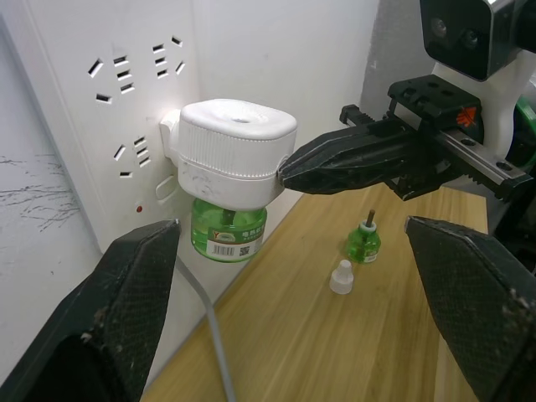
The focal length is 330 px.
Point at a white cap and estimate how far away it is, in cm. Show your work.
Position in the image: (340, 278)
Edge pixels: (331, 275), (353, 279)
Size in the image = √((353 - 331)² + (279 - 275)²) = 22 px
Real size ≈ 2.5 cm
Depth = focal length · real size / size in the image = 330 · 2.5 / 22 = 37.5 cm
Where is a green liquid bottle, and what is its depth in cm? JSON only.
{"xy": [228, 234], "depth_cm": 17.4}
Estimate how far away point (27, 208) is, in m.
0.163
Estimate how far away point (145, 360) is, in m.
0.072
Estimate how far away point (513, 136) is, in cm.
17.8
